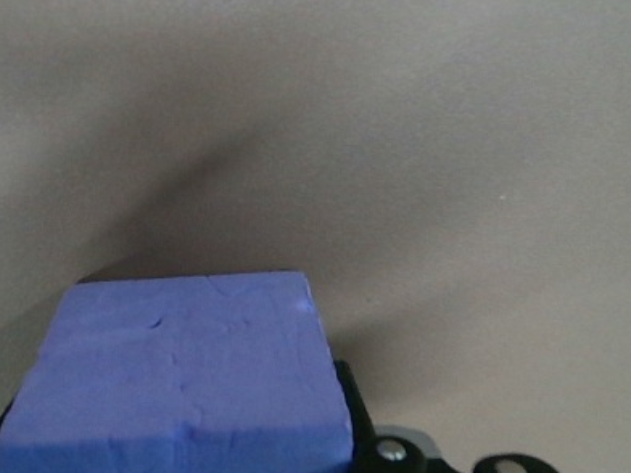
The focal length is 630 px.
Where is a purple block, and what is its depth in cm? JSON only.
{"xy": [177, 411], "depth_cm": 10.6}
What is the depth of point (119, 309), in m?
0.140
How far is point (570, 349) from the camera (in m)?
0.172
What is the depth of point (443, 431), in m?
0.176
